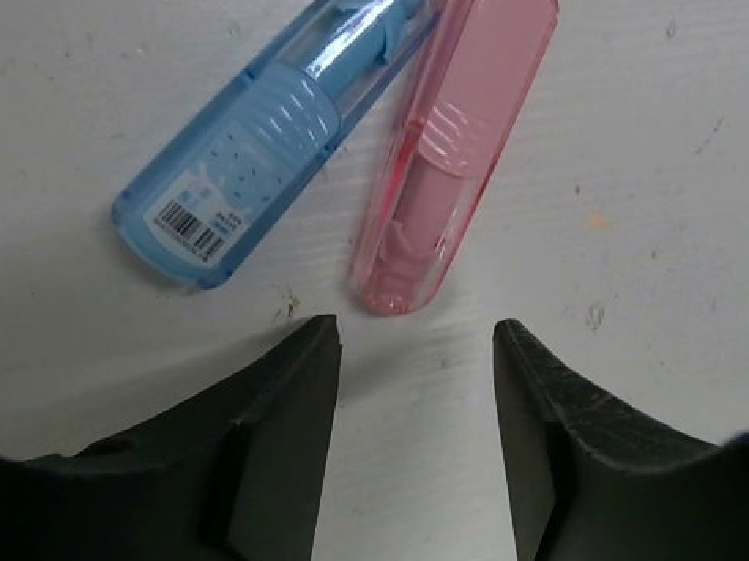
<question>How far does the hand need to go straight ahead to be even with the pink-capped glue stick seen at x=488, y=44? (in metres)</question>
<answer>0.045</answer>
<question>How far is the fingertip position from the blue marker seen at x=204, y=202? (in metres)</question>
<answer>0.056</answer>
<question>The pink-capped glue stick on the left side of the tool?</question>
<answer>No.</answer>
